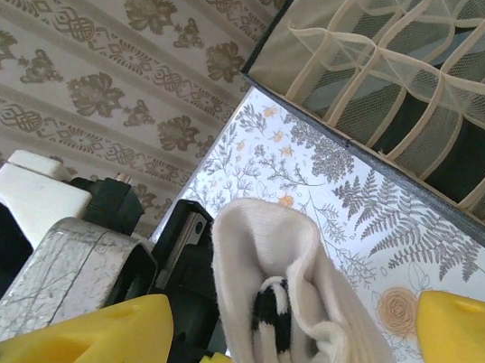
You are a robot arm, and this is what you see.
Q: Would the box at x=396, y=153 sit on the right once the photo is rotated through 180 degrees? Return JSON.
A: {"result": "no"}
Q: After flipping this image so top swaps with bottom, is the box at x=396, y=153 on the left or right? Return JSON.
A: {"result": "right"}
